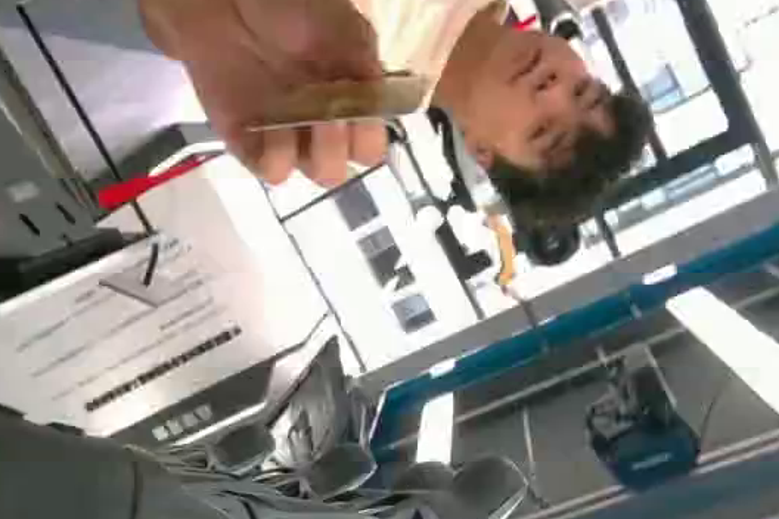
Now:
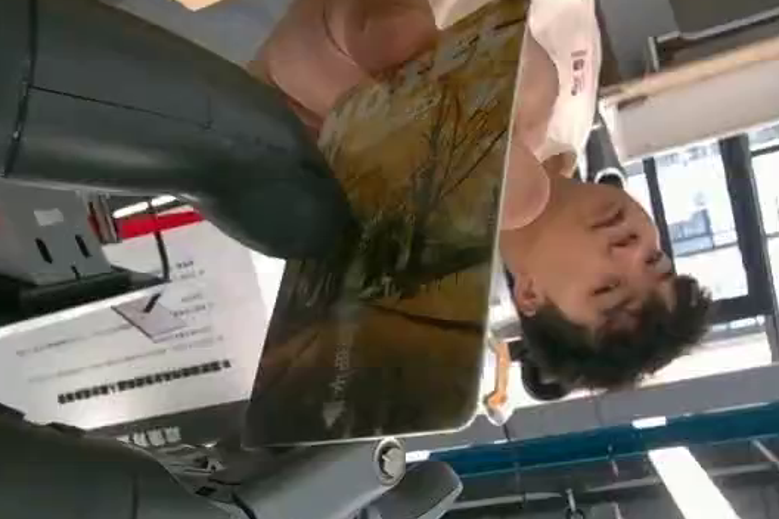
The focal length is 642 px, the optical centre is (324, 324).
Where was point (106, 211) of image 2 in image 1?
[80, 185]
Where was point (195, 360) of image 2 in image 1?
[206, 335]
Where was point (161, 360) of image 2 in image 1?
[174, 344]
